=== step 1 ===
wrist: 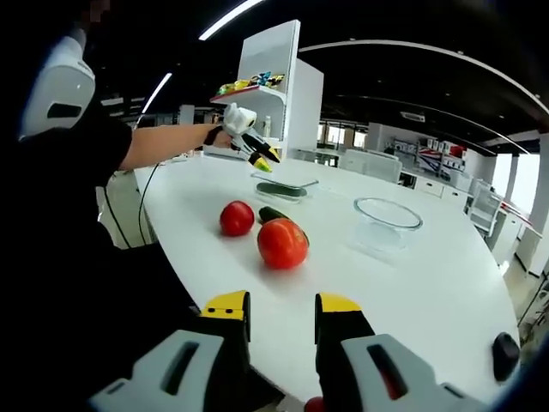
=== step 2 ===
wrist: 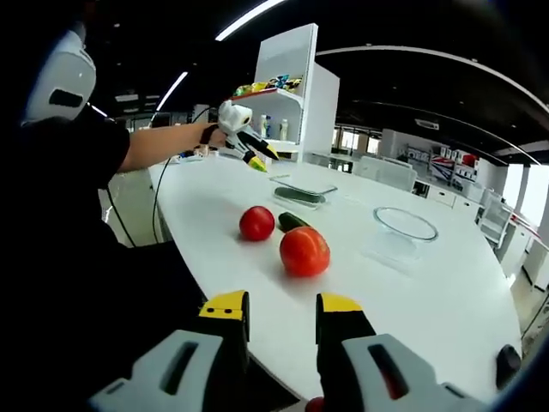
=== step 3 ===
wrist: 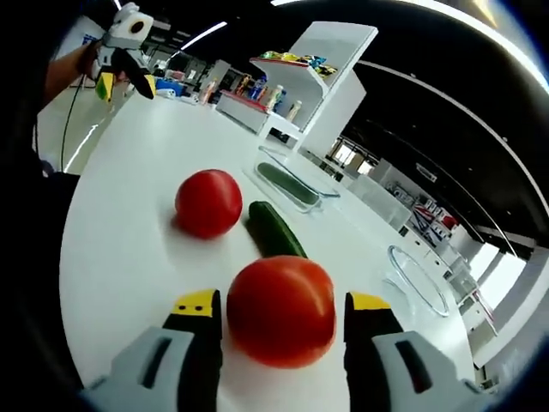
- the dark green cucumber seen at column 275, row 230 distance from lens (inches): 8.2
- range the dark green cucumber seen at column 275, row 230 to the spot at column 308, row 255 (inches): 3.0
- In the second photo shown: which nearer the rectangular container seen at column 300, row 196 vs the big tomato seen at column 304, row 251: big tomato
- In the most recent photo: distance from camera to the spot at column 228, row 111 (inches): 47.1
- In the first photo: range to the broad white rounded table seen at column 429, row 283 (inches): 9.3
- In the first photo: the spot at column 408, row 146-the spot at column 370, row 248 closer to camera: spot at column 370, row 248
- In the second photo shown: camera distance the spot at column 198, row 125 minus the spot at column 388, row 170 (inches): -29.0
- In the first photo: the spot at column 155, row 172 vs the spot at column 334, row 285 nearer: spot at column 334, row 285
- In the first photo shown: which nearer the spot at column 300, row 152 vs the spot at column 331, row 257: spot at column 331, row 257
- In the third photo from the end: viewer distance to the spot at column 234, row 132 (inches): 16.7
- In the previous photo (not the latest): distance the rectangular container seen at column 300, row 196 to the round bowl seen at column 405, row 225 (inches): 12.6
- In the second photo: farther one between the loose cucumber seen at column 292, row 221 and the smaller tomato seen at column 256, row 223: loose cucumber
